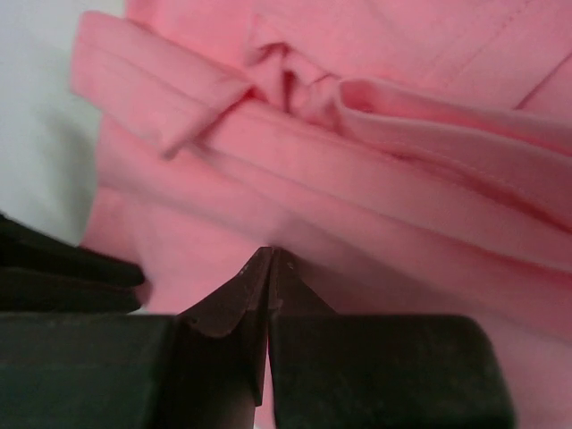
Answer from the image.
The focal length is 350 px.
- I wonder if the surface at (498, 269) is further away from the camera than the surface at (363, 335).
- yes
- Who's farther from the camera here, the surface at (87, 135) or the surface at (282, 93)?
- the surface at (87, 135)
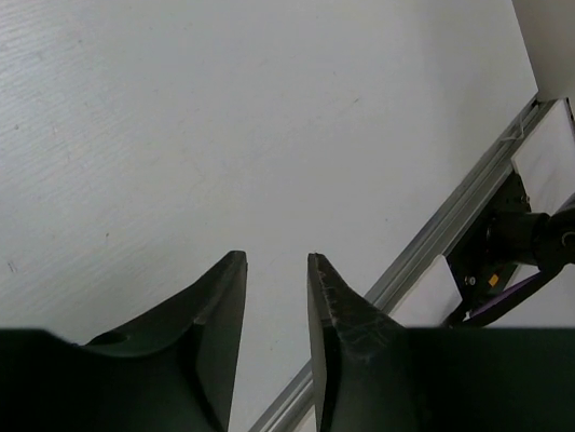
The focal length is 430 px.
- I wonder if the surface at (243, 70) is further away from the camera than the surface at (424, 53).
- no
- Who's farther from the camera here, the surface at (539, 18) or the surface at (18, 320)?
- the surface at (539, 18)
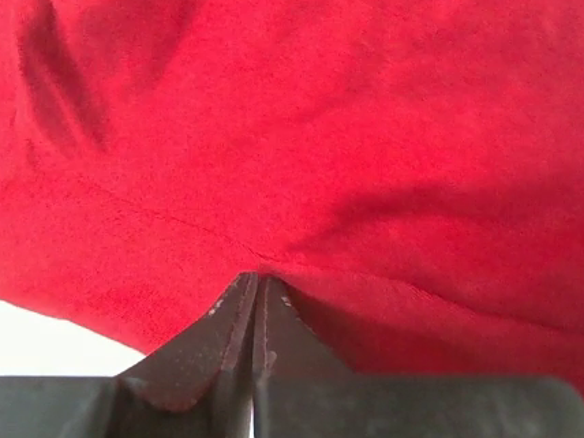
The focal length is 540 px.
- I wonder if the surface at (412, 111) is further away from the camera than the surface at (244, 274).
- no
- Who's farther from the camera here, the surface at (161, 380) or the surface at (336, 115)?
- the surface at (336, 115)
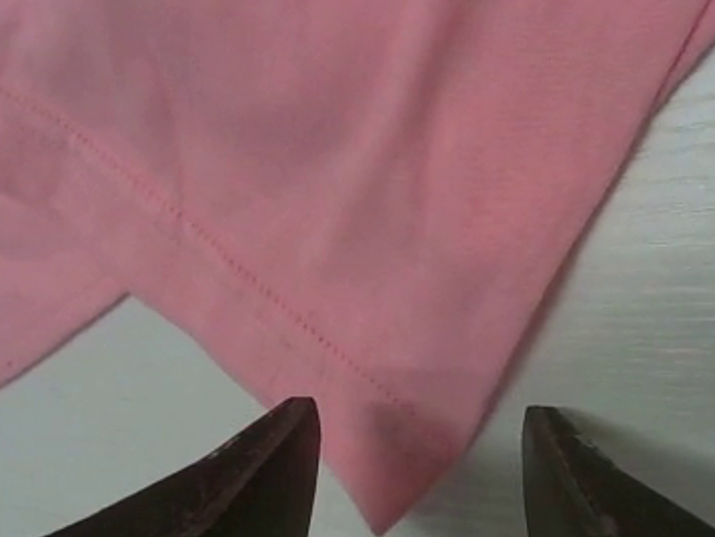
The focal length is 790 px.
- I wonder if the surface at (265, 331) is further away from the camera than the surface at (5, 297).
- no
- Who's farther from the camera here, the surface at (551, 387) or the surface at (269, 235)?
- the surface at (269, 235)
